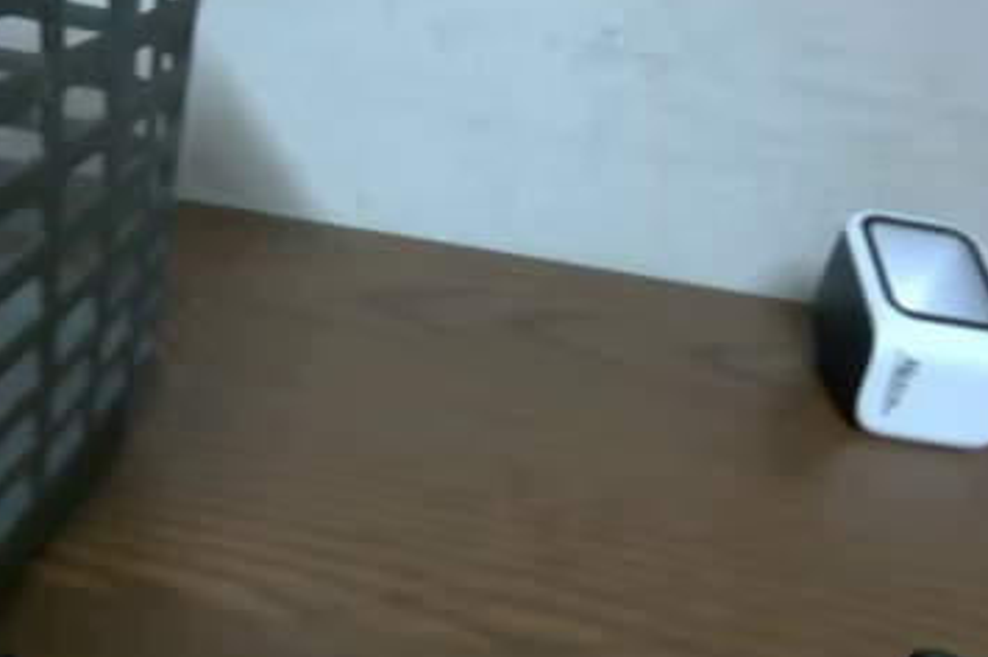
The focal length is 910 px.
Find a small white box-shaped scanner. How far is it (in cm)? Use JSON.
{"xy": [925, 352], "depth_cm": 46.8}
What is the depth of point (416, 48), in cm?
54.1
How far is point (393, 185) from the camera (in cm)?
58.7
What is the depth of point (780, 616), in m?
0.360
